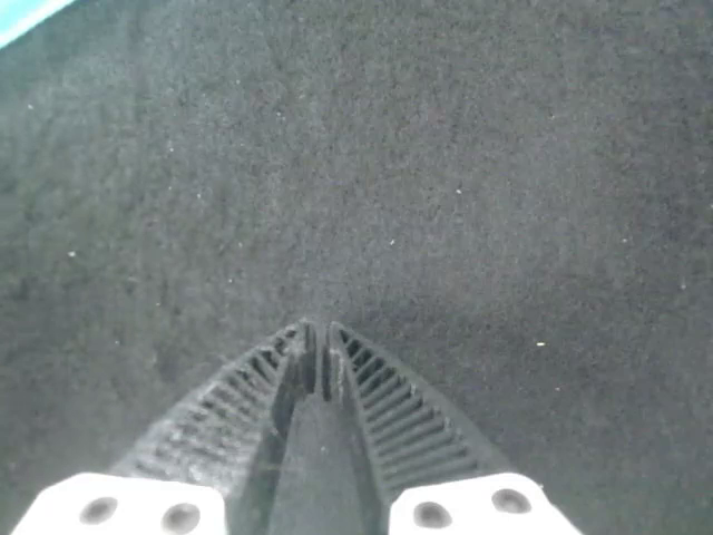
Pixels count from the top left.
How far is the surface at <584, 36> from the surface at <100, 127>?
Estimated: 16.0 centimeters.
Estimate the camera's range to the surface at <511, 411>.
About 14.8 centimeters.
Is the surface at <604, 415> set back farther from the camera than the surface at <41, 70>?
No
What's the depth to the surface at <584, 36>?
Roughly 15.6 centimeters.
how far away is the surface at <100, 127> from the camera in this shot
Maybe 17.1 centimeters.
